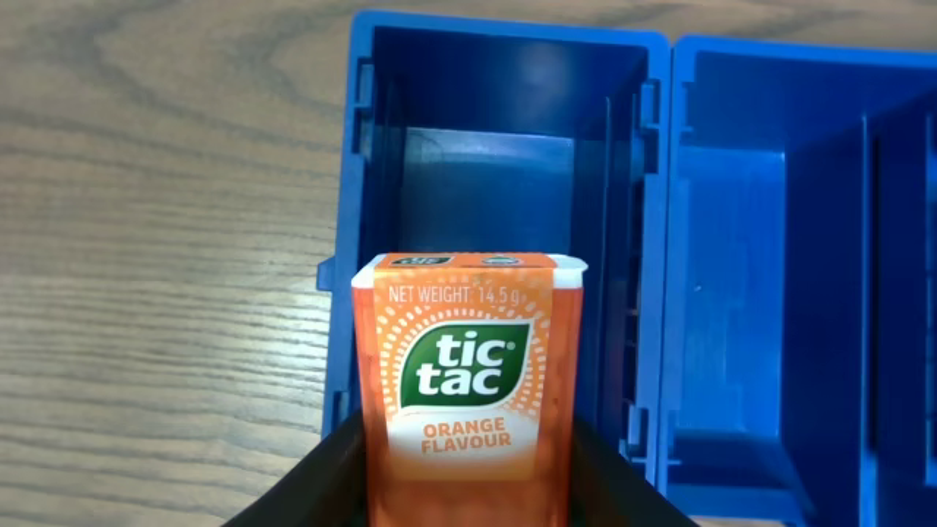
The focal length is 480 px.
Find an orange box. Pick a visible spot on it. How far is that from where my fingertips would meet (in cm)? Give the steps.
Where the fingertips would meet: at (459, 440), depth ≈ 9.6 cm
Orange box: at (466, 315), depth ≈ 7.3 cm
Ahead = object depth - fingertip depth = 7.3 - 9.6 = -2.3 cm
Right of the fingertips ≈ 0.1 cm
Down from the fingertips ≈ -2.8 cm
Total distance = √(ahead² + right² + down²) = √((-2.3)² + 0.1² + (-2.8)²) = 3.6 cm
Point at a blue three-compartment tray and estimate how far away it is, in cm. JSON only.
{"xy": [713, 163], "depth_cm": 22.5}
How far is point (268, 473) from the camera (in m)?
0.217
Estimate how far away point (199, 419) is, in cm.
21.8
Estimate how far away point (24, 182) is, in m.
0.224
